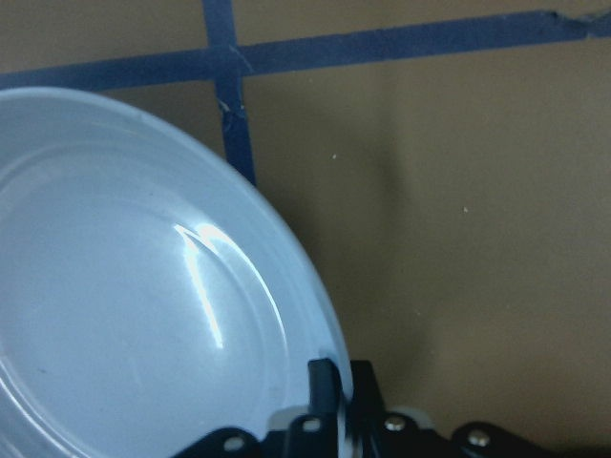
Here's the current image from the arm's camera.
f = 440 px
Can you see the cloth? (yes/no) no
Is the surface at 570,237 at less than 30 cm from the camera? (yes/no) yes
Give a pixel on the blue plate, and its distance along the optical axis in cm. 144,287, 19.0 cm
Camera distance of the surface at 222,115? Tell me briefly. That's 15.6 cm.
